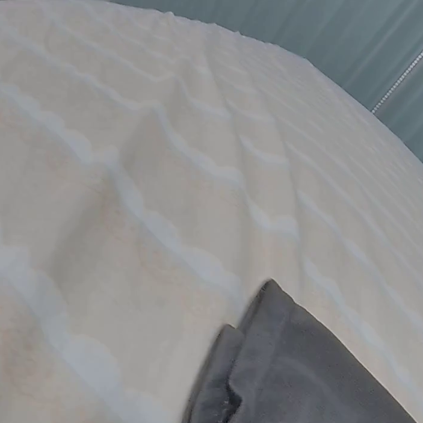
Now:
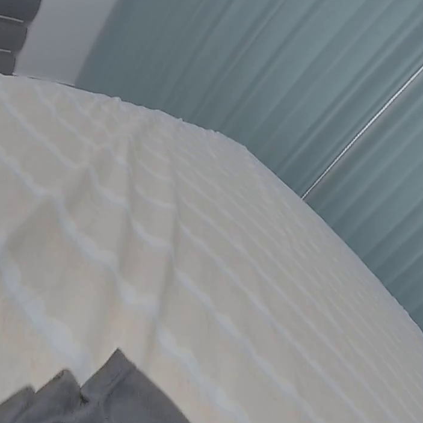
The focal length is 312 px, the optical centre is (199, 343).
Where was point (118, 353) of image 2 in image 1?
[271, 285]
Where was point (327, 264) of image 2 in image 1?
[416, 186]
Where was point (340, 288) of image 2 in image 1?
out of view
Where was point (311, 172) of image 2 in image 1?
[378, 86]
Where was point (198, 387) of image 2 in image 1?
[349, 322]
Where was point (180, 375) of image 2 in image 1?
[331, 308]
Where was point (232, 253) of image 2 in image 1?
[338, 172]
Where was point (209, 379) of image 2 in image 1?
[355, 312]
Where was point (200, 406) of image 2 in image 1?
[354, 343]
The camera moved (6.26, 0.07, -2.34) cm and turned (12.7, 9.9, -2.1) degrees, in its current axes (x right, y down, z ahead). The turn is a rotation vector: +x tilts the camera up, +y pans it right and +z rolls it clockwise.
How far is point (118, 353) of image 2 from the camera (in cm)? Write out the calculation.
Same point in image 1: (271, 285)
Lens distortion: small
Without the rotation = (271, 285) rotated by (-12.7, -9.9, 2.1) degrees = (216, 357)
Disparity in x = 216 - 118 = 98 px
Pixels from centre = 216 - 199 = 17 px
Depth = (focal length * move right - pixels from centre * move ahead) / disparity = (312 * 6.26 - 17 * (-2.34)) / 98 = (1953.12 - (-39.78)) / 98 = 1992.9 / 98 = 20.3 cm
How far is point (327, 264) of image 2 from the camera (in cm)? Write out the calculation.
Same point in image 1: (416, 186)
Lens distortion: too large to triangulate
Depth: about 66.7 cm
